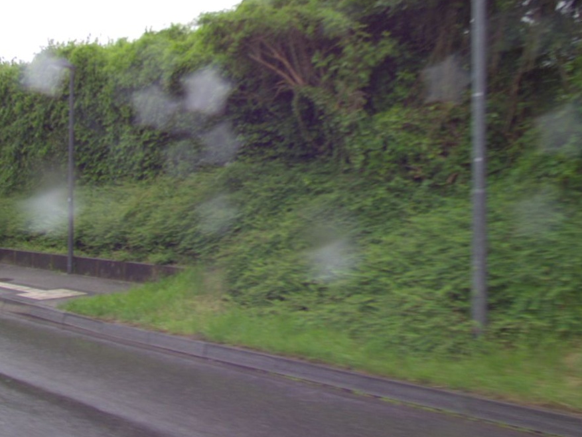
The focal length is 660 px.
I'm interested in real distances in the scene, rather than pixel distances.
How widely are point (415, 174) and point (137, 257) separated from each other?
5.84 meters

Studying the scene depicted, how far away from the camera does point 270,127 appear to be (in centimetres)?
1261

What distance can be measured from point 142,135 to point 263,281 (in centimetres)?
789

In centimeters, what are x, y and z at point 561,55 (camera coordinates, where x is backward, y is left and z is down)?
(-969, -373, -221)

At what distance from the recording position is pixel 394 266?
26.0 feet

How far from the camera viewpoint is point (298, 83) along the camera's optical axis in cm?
1075

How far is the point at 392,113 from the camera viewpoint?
10.2m

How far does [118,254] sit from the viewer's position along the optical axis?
13.6 m

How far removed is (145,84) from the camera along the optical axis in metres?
15.4

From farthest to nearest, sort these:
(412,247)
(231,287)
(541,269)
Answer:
(231,287)
(412,247)
(541,269)

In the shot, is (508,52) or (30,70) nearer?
(508,52)

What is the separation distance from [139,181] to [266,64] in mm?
6175

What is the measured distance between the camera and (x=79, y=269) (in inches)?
549

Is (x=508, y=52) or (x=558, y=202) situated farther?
(x=508, y=52)

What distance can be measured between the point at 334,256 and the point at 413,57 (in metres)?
3.91

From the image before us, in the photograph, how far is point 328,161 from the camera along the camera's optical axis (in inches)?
461

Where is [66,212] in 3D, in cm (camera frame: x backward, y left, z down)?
(-1554, 546, -12)

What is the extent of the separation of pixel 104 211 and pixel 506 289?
10.1 meters

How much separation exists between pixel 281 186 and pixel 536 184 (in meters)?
4.29

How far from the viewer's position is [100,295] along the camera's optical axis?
31.3 ft

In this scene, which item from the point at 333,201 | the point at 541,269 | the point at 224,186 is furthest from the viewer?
the point at 224,186

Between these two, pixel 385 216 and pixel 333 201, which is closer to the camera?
pixel 385 216

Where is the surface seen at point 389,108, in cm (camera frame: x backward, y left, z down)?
(-1061, -152, -169)
